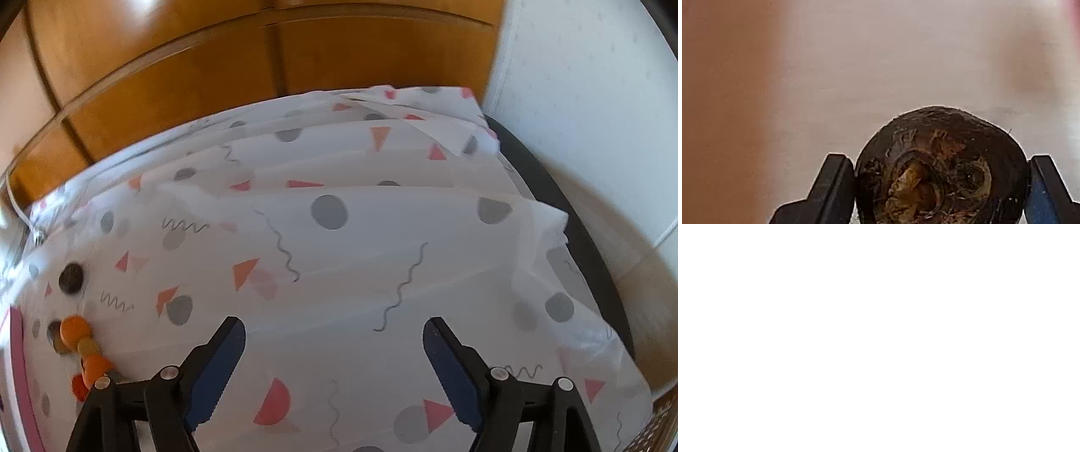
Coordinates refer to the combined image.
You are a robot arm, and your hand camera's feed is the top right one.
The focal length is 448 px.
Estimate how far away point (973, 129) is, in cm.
11.4
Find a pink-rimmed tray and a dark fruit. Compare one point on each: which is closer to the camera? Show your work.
Pink-rimmed tray: pixel (965, 50), depth ≈ 21.5 cm
Dark fruit: pixel (940, 193), depth ≈ 10.4 cm
Depths: 10.4 < 21.5
Closer: dark fruit
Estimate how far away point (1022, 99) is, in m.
0.205
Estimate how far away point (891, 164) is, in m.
0.110
